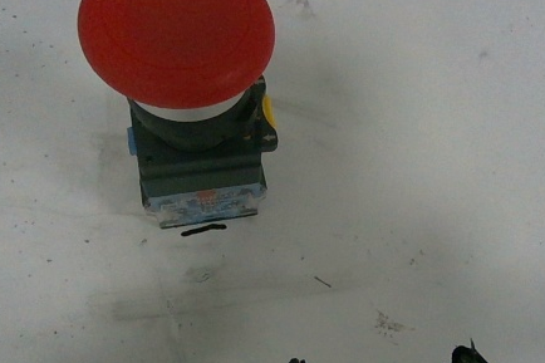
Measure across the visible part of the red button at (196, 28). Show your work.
Actual span ≈ 3.8 cm
Edge pixels: (78, 28), (273, 28)
Apparent span = 273 − 78 = 195 px
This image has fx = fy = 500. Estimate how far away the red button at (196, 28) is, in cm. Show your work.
Distance from the camera = focal length × actual span ÷ apparent span = 500 × 3.8 ÷ 195 = 9.7 cm
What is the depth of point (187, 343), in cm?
15.3
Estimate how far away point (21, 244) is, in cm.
15.5
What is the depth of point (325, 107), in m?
0.19
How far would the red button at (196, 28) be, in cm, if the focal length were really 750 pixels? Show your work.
Distance from the camera = focal length × actual span ÷ apparent span = 750 × 3.8 ÷ 195 = 14.6 cm
